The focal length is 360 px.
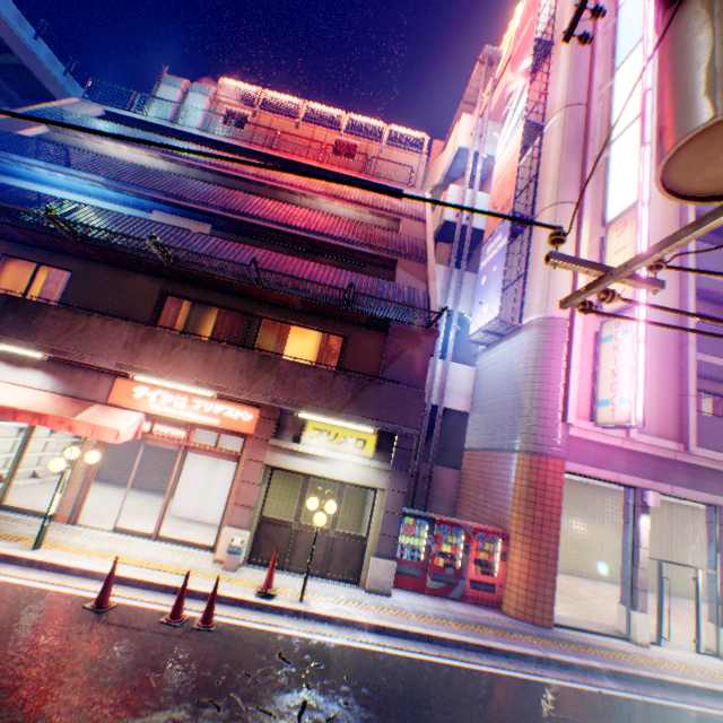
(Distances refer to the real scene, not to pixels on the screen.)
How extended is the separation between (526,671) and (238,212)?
15.1 metres

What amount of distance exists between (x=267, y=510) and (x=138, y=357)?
6.64 metres

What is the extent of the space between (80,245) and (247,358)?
5803mm

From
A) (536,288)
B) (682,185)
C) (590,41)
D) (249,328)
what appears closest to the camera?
(682,185)

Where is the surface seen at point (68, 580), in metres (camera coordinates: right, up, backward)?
(-5.86, -4.37, -7.23)

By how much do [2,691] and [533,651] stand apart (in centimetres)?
943

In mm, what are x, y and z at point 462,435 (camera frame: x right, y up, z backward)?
(4510, -3301, -16125)

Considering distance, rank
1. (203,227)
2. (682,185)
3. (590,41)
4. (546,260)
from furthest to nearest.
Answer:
(203,227), (590,41), (546,260), (682,185)

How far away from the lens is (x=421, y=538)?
35.2 feet

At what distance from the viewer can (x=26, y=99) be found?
29.1m

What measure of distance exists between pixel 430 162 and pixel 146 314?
90.2 ft

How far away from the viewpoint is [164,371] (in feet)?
30.5

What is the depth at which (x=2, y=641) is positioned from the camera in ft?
17.1

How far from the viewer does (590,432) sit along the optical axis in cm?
1107

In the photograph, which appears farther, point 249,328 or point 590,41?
point 249,328

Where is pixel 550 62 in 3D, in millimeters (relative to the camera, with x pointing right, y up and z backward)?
(8432, 13315, -16109)

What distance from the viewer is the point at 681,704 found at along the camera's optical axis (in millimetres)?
7711

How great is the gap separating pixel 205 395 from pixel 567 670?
1100 centimetres

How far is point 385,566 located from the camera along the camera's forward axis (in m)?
9.68

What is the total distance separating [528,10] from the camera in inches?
718

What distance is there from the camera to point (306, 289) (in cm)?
962

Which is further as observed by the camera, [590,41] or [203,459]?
[203,459]

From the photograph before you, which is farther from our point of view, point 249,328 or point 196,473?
point 196,473
